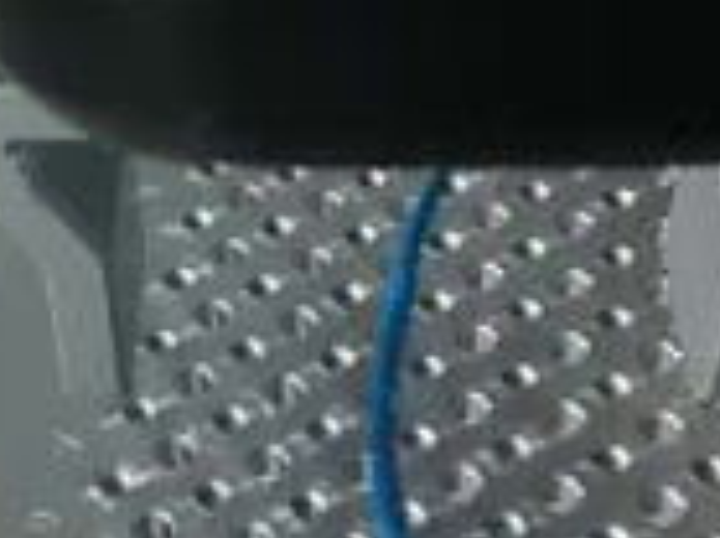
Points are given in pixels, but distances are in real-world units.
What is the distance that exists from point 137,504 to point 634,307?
0.399 ft

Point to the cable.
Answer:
(380,462)

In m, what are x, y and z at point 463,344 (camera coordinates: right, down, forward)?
(0.023, 0.017, 0.358)

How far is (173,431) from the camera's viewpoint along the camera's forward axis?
339 millimetres

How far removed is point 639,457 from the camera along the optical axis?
1.089ft

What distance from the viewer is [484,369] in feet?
1.15

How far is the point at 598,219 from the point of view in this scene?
38.2cm

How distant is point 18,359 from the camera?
1.168 feet

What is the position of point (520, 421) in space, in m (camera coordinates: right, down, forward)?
(0.034, 0.033, 0.339)

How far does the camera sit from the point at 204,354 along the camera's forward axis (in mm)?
355

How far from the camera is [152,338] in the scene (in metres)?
0.36

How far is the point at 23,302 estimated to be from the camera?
36.8cm
